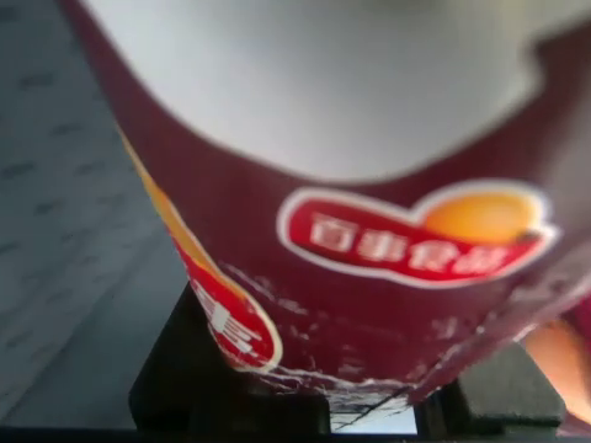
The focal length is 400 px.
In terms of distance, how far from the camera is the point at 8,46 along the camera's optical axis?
12.6 cm

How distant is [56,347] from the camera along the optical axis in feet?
0.68

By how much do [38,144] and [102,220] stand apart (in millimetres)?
57

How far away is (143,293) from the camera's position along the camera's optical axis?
0.778 feet

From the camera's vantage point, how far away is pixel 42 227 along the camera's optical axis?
0.500 feet

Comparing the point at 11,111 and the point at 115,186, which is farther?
the point at 115,186

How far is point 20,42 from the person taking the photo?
12.9 centimetres

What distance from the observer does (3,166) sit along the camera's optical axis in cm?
13.9

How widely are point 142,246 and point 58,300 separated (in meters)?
0.06

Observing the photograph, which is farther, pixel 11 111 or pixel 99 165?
pixel 99 165

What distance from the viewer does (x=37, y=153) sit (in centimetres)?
14.6

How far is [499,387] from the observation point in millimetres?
67

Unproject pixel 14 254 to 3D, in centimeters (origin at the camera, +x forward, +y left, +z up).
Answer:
(13.8, 9.7, -1.1)

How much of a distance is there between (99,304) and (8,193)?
9.7 cm

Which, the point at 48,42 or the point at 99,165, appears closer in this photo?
the point at 48,42

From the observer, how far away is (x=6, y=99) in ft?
0.43

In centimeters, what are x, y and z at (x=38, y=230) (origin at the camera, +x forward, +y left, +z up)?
(14.8, 9.5, -0.3)

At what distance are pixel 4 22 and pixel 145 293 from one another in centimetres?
15.5

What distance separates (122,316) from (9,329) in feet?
0.23

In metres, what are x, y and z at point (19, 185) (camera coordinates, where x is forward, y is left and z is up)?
(0.147, 0.102, 0.013)
